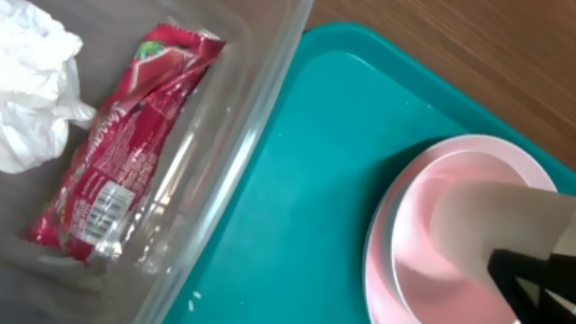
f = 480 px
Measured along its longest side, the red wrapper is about 13 centimetres.
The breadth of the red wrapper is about 4 centimetres.
